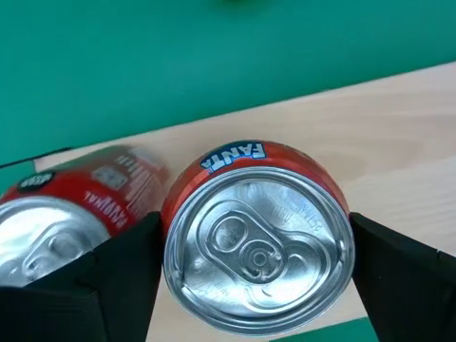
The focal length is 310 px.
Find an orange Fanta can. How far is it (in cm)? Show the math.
Location: (256, 241)
Edges: (165, 241), (351, 234)
Span in pixels = √((351 − 165)² + (241 − 234)²) = 186 px
Physical span ≈ 5.0 cm
Depth = focal length × physical span / span in pixels = 310 × 5.0 / 186 = 8.3 cm
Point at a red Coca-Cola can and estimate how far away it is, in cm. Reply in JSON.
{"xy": [44, 238], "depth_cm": 10.1}
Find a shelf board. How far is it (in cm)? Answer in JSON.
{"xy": [451, 124], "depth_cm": 24.3}
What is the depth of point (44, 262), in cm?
10.3
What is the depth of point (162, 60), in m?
0.245
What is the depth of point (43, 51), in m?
0.232
